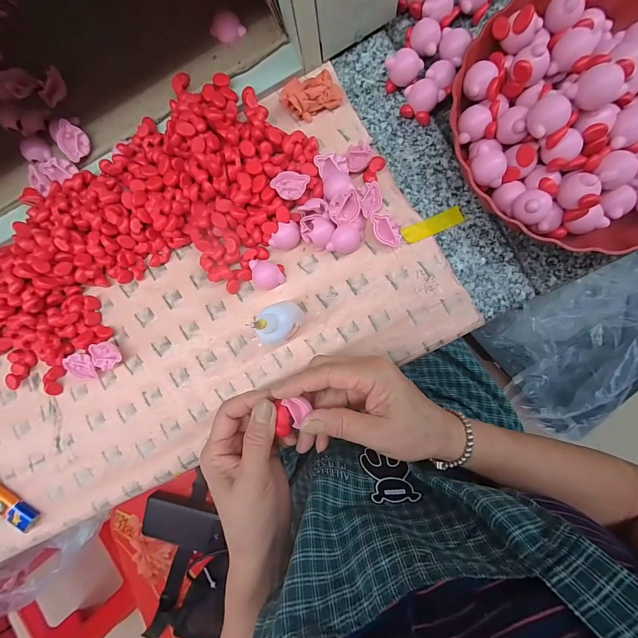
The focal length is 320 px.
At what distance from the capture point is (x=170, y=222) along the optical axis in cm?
31.3

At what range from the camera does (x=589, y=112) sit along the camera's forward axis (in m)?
0.264

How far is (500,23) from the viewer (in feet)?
0.936

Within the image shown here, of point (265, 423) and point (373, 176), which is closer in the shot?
point (265, 423)

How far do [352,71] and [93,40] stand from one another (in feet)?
1.067

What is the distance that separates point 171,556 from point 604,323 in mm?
1250

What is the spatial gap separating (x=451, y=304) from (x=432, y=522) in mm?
188

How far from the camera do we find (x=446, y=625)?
17.1 centimetres

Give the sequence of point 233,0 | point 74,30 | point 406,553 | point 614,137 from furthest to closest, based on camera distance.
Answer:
1. point 74,30
2. point 233,0
3. point 614,137
4. point 406,553

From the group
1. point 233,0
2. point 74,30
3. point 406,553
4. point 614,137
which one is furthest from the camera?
point 74,30

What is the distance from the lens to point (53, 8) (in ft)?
1.221

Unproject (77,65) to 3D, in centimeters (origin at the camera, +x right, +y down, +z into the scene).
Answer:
(-29.0, -30.4, 38.2)

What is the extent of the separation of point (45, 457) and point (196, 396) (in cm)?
18.6

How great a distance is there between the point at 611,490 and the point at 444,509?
143 mm

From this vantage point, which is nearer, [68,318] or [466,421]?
[466,421]

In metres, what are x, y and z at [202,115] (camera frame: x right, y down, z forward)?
(-0.113, -0.199, 0.311)

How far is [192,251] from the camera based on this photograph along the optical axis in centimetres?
34.4

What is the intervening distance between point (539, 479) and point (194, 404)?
31.6 cm

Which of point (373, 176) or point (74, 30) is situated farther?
point (74, 30)

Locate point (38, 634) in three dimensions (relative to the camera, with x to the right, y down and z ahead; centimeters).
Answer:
(-92.4, 103.9, 104.6)

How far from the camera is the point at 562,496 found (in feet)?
0.812

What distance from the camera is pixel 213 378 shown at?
33.2cm

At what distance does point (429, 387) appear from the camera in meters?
0.410
